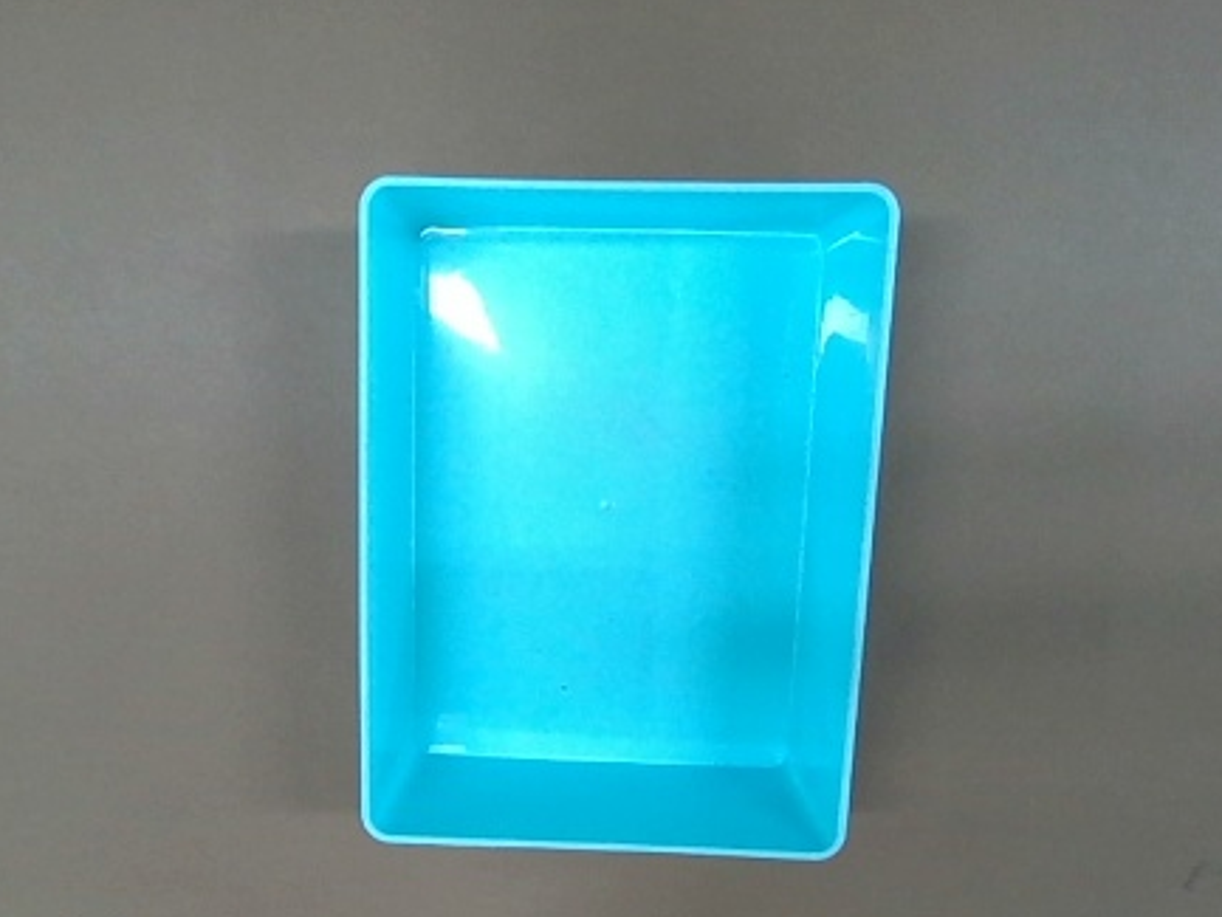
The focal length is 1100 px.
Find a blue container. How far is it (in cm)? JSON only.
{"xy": [627, 379], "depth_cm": 60.2}
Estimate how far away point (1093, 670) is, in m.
0.622
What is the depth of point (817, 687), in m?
0.584
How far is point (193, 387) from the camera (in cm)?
61.4
